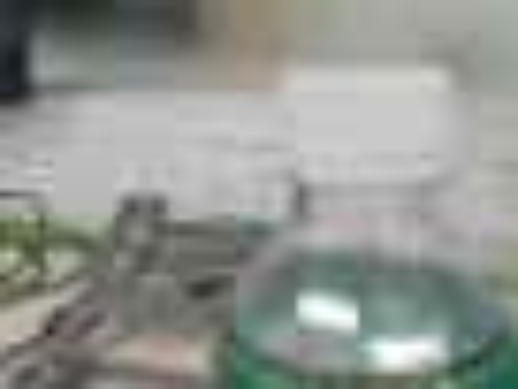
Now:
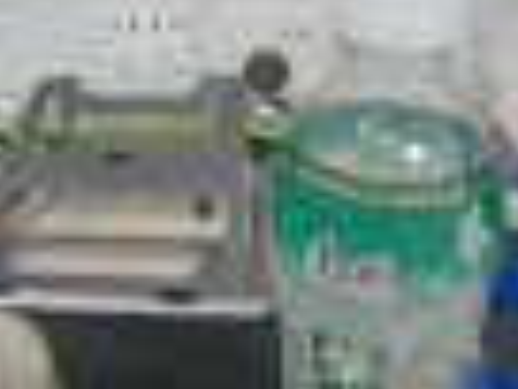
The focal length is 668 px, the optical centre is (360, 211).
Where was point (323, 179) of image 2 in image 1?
moved
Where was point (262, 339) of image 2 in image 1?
out of view
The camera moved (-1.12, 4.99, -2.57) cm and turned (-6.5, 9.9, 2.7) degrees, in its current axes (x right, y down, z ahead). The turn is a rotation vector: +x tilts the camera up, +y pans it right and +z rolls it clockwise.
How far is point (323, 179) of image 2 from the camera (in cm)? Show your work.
Same point in image 1: it moved, so can't triangulate
Depth ≈ 14.5 cm
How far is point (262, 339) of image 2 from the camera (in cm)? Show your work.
Same point in image 1: out of view, so can't triangulate
Depth ≈ 35.6 cm
